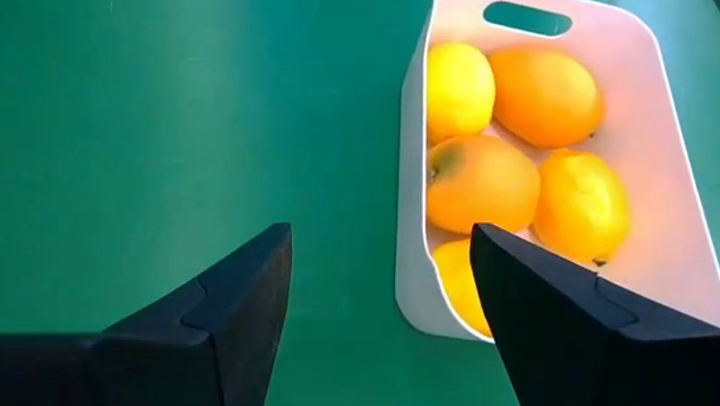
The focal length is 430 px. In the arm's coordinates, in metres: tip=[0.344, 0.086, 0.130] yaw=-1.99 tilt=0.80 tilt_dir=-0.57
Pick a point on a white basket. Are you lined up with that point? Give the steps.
White basket: at (678, 203)
Spot straight below the gripper: (333, 314)
Gap right in the picture ~ 0.188 m
Gap up in the picture ~ 0.059 m
Picture right, in the arm's axes = (cos(yaw), sin(yaw)) = (cos(-1.99), sin(-1.99)) = (-0.407, -0.913)
Picture up, in the arm's axes = (-sin(yaw), cos(yaw)) = (0.913, -0.407)
Move = gap right * picture right + gap up * picture up = 0.188 * (-0.407, -0.913) + 0.059 * (0.913, -0.407) = (-0.023, -0.196) m
Target = tip + move = (0.344, 0.086) + (-0.023, -0.196) = (0.321, -0.110) m
Distance to move = sqrt((-0.023)**2 + (-0.196)**2) = 0.197 m
Lined up (within 0.02 m)? 0.197 >= 0.02, so no
